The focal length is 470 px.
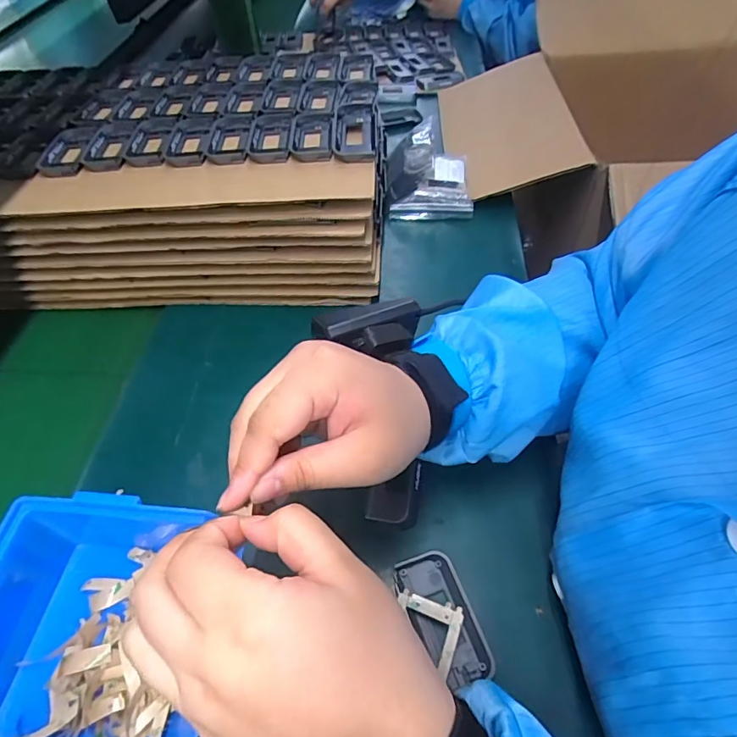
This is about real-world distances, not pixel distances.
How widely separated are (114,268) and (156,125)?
15.3cm

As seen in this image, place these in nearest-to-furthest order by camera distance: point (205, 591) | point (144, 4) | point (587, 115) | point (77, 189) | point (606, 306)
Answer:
point (205, 591), point (606, 306), point (77, 189), point (587, 115), point (144, 4)

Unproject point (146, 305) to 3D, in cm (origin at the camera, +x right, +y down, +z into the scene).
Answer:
(-22.0, -6.3, 46.9)

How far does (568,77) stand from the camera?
0.693 metres

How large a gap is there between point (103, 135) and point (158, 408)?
0.283 metres

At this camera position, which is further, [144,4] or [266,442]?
[144,4]

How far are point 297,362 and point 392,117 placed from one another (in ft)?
1.860

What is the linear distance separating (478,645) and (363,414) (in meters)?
0.158

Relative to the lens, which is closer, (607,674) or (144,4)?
(607,674)

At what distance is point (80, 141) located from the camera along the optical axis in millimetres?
462

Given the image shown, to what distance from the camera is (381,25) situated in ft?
2.947

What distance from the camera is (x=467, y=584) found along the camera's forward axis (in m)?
0.308

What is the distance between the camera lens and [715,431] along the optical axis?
22.0 centimetres

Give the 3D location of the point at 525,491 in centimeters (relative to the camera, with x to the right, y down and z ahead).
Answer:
(11.0, 8.6, 33.1)

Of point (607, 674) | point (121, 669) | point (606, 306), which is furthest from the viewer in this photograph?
point (606, 306)

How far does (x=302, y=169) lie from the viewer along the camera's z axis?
41.5 cm

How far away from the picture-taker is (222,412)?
38.3 centimetres

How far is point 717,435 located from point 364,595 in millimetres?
175

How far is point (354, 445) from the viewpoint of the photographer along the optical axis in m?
0.238

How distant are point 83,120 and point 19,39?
34.33 inches

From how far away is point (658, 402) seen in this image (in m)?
0.247

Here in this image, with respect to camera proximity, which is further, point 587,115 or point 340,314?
point 587,115

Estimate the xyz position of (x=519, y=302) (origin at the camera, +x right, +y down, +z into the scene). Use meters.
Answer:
(0.105, -0.046, 0.329)
